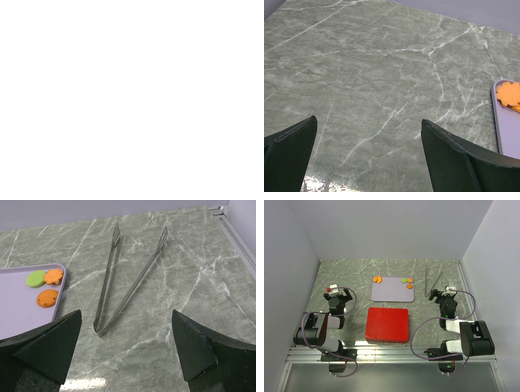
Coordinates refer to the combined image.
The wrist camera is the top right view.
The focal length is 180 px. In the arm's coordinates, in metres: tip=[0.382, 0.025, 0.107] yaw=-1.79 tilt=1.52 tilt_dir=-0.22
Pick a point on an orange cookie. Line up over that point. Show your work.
Orange cookie: pixel (510, 93)
Where the gripper would land: (360, 160)
Gap right in the image ≈ 0.236 m
Gap up in the image ≈ 0.114 m
Image right, in the arm's axes = (cos(yaw), sin(yaw)) = (cos(-1.79), sin(-1.79)) = (-0.217, -0.976)
Image up, in the arm's axes = (-sin(yaw), cos(yaw)) = (0.976, -0.217)
Move = gap right * image right + gap up * image up = 0.236 * (-0.217, -0.976) + 0.114 * (0.976, -0.217) = (0.060, -0.255) m
Goal = tip + move = (0.382, 0.025) + (0.060, -0.255) = (0.442, -0.230) m
Distance to move = sqrt(0.060^2 + (-0.255)^2) = 0.262 m
Lined up before moving (within 0.02 m)? 0.262 >= 0.02, so no
